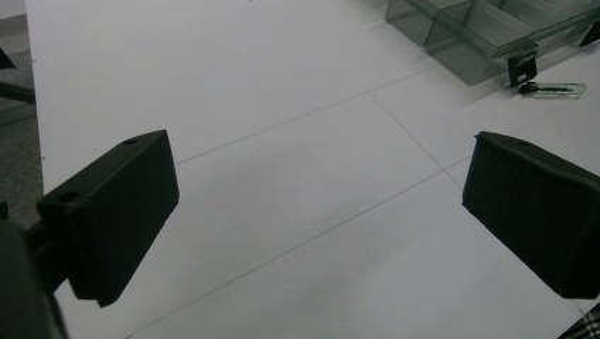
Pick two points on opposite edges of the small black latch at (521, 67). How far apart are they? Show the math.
Actual size ~ 2.4 cm
Edge pixels: (521, 56), (523, 83)
Apparent size = sqrt((523 - 521)**2 + (83 - 56)**2) = 27 px
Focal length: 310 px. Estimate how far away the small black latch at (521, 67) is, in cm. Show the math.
Depth = focal length * actual size / apparent size = 310 * 2.4 / 27 = 27.6 cm
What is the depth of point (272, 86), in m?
0.263
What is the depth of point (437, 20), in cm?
26.9
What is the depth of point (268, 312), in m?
0.161
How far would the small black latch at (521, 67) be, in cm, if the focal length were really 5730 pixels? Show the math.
Depth = focal length * actual size / apparent size = 5730 * 2.4 / 27 = 509.3 cm
